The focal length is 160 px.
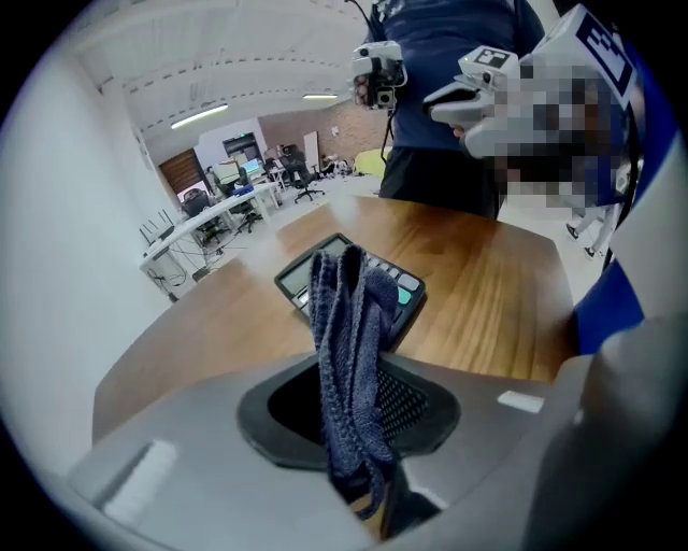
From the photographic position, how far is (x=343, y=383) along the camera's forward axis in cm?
7.5

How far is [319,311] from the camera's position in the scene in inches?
3.55

